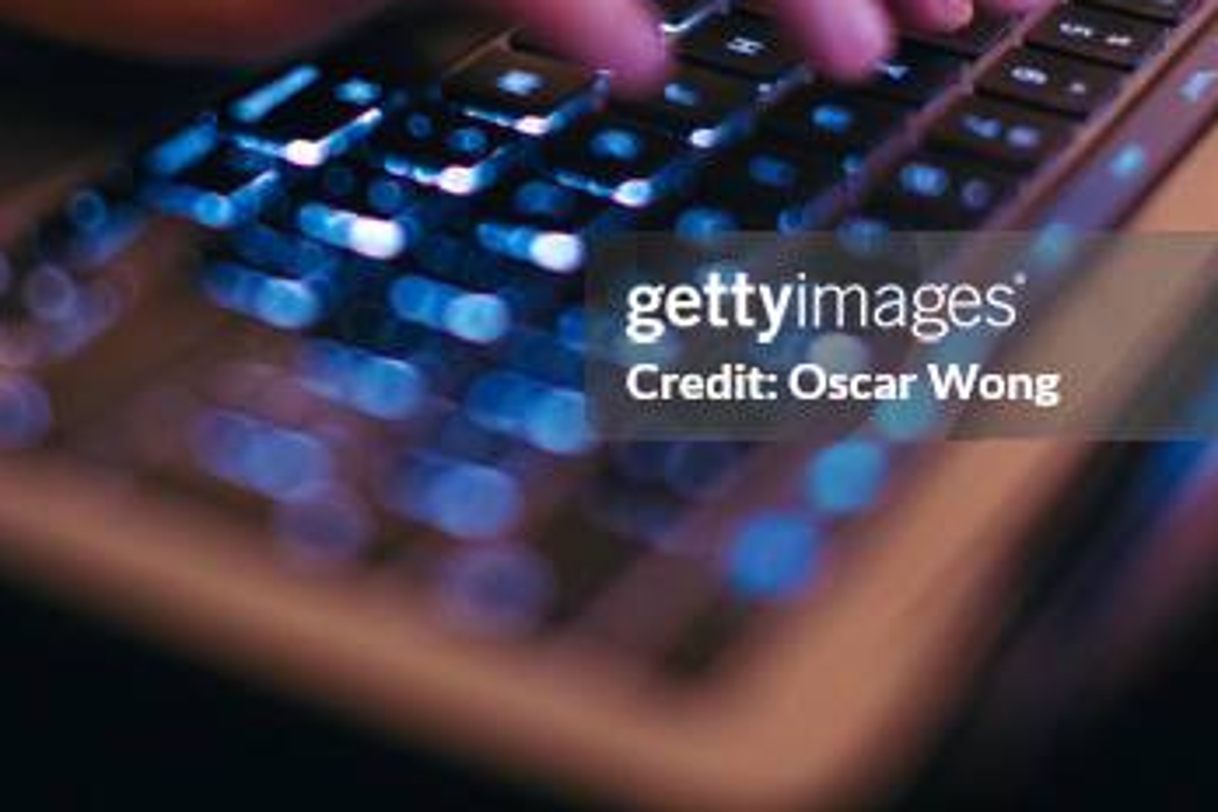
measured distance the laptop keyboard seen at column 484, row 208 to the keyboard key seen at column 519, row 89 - 1.2 inches.
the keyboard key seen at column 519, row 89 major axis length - 0.7 inches.
